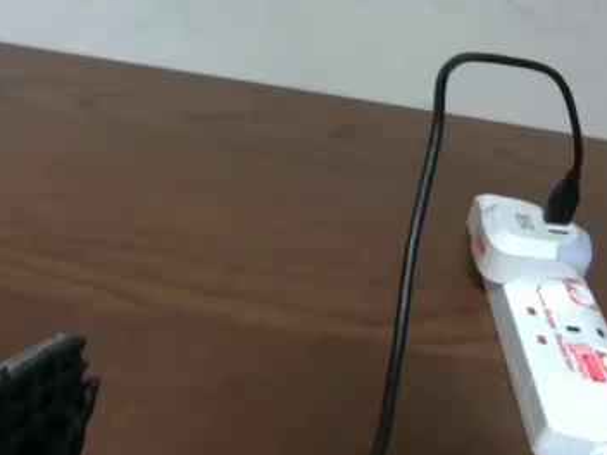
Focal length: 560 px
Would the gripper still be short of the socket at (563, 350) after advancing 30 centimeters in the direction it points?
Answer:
Nope.
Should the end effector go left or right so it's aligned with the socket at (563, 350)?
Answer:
Right.
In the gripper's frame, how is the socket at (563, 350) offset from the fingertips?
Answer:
Right 11.2 centimeters; down 13.3 centimeters; forward 16.2 centimeters.
